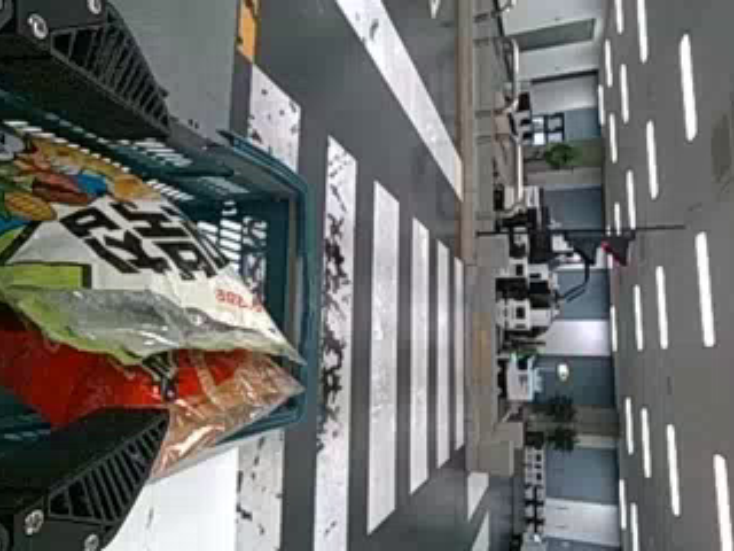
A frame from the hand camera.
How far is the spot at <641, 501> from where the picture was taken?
962.8 cm
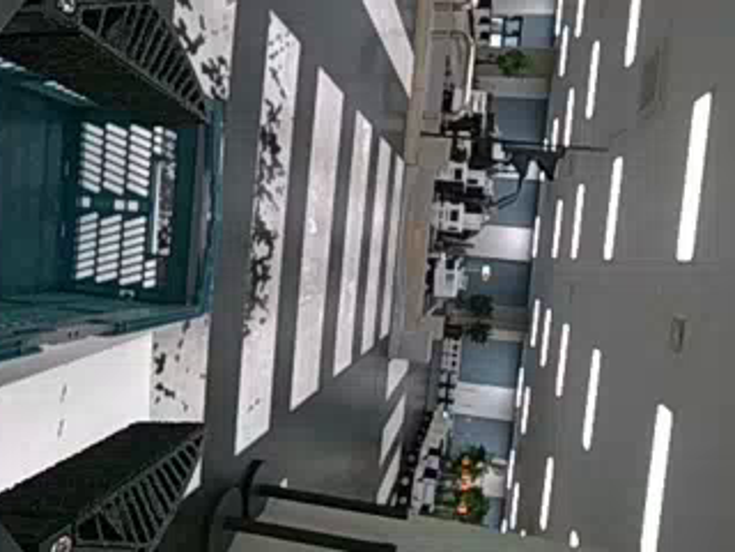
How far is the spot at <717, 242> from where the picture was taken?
318.7 cm
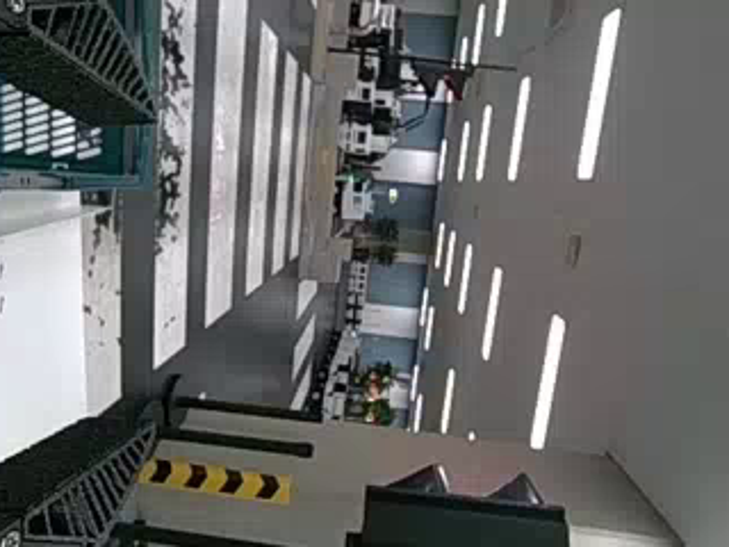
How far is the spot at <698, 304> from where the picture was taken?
247.0 cm
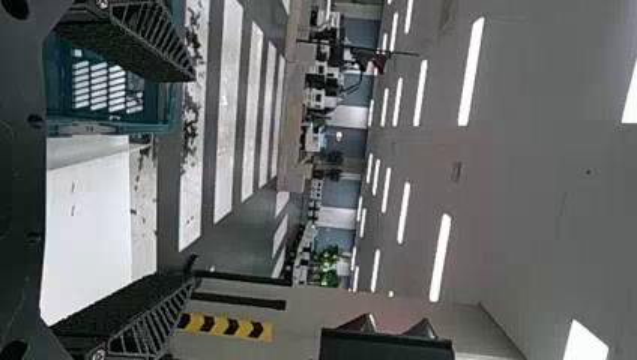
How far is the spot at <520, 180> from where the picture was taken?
268.5 cm
